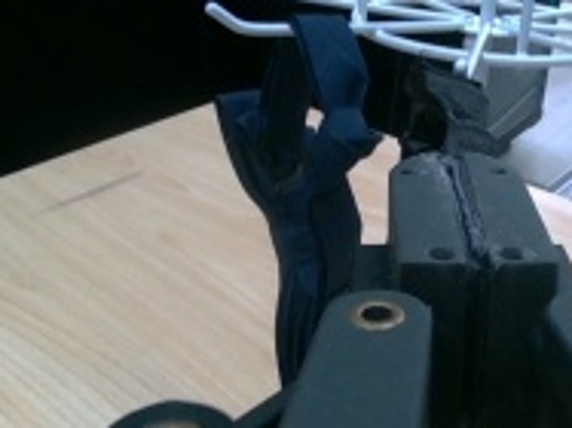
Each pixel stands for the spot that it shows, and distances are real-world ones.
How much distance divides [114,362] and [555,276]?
0.34 meters

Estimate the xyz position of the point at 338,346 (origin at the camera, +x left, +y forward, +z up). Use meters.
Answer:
(-0.005, 0.067, -0.013)

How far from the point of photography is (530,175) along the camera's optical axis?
1.93m

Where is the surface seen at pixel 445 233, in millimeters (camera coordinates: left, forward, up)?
(-21, 87, -3)

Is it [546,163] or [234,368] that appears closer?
[234,368]

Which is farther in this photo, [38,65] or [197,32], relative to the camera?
[197,32]

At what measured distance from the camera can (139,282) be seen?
0.45 metres

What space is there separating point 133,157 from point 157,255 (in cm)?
15.5

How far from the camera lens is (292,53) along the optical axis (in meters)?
0.21

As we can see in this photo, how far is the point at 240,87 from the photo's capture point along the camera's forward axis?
1.58 meters

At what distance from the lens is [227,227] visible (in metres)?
0.50

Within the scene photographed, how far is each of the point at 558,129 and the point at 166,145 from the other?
1.93 metres

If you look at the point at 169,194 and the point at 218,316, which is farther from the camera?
the point at 169,194

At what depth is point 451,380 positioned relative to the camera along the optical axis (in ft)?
0.27

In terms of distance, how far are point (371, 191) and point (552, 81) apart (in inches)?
94.17

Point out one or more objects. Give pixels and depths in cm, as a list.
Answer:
- dark strap (304, 191): 22.3 cm

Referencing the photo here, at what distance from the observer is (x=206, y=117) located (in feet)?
2.20

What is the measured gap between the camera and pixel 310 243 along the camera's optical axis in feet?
0.76
